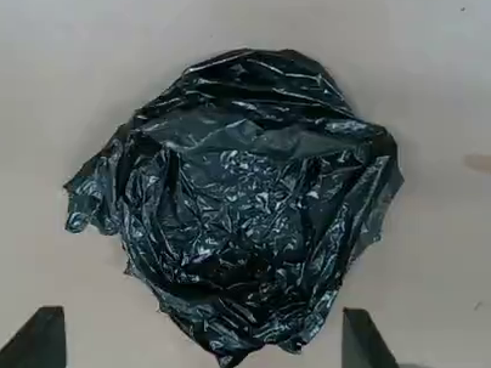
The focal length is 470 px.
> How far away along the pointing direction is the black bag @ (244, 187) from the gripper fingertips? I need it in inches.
17 in forward.
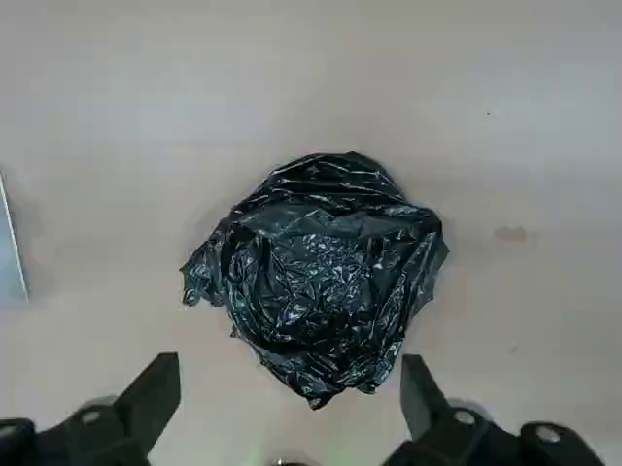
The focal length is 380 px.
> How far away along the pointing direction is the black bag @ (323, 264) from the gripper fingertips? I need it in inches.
17 in forward.
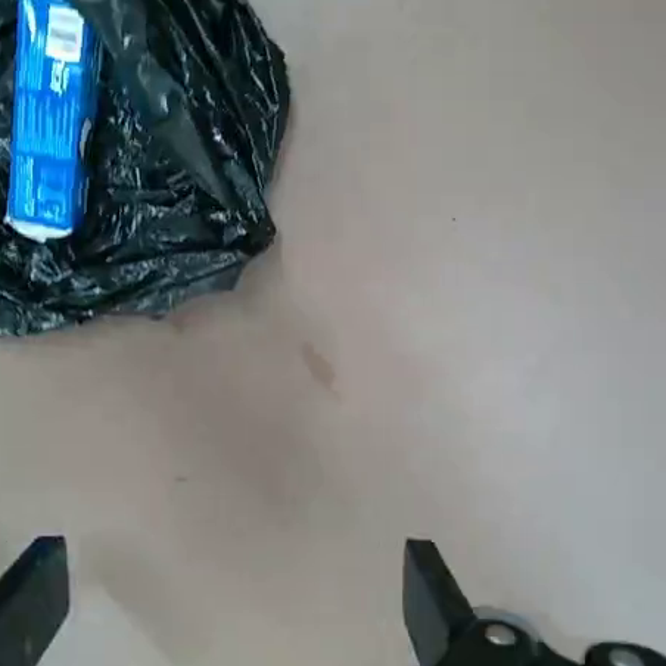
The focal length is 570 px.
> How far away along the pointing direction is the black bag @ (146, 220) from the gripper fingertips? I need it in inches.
16 in forward.
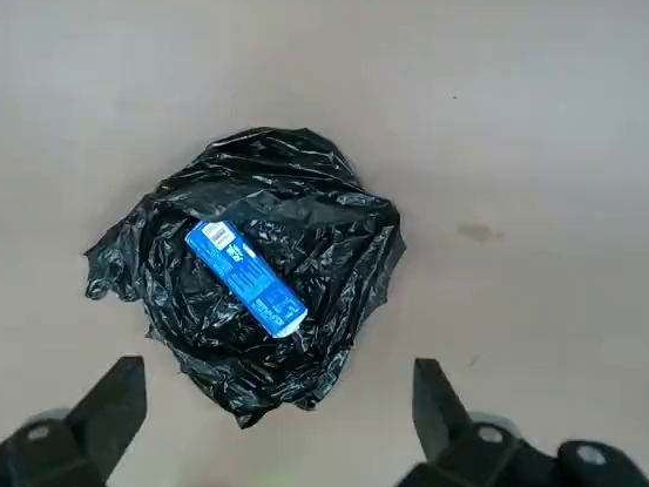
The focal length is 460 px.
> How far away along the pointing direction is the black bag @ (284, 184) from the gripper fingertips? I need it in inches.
17 in forward.
